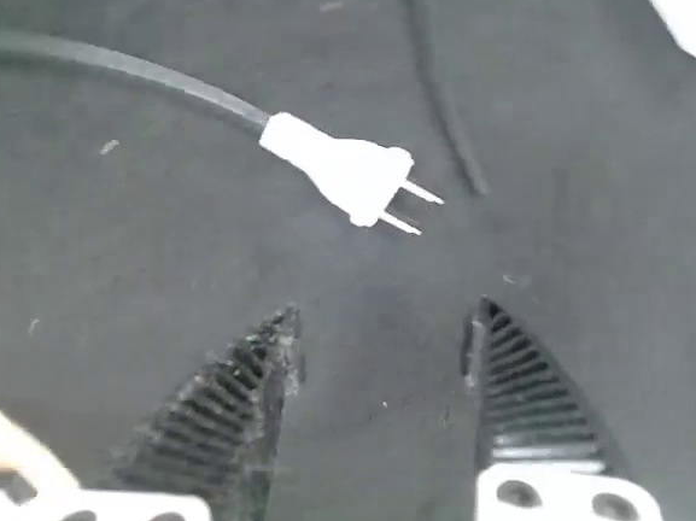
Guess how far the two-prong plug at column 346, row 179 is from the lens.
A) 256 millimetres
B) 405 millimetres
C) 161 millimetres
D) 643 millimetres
C
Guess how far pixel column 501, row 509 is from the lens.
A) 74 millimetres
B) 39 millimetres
A
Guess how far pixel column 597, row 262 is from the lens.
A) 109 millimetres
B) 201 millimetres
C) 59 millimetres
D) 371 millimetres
B
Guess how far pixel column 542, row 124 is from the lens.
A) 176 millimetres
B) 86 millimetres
A
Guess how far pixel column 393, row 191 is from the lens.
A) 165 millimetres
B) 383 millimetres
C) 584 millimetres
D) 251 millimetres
A
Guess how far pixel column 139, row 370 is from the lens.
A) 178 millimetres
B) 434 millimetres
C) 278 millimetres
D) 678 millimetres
A
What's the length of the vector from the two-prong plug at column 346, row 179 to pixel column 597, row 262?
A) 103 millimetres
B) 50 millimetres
A
